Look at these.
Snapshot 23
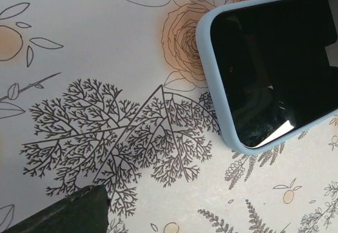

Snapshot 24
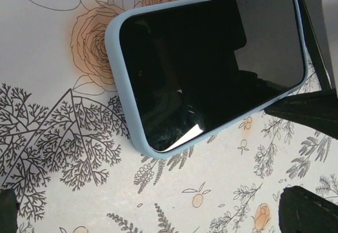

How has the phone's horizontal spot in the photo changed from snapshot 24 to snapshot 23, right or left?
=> right
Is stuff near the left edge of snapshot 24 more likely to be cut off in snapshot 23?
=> no
